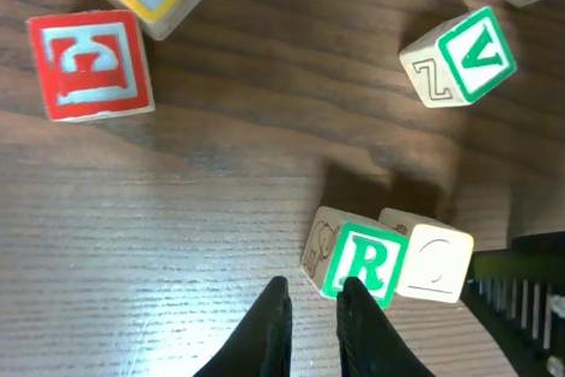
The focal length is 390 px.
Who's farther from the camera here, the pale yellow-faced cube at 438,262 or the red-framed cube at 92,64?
pale yellow-faced cube
